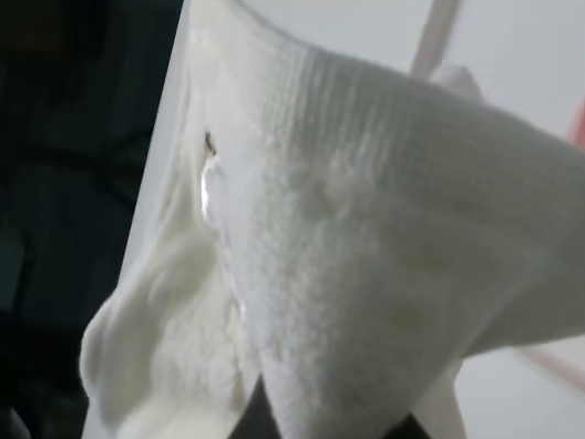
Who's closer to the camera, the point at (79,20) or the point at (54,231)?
The point at (79,20)

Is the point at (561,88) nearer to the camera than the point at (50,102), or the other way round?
The point at (561,88)

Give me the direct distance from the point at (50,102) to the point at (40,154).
Approx. 0.25 m

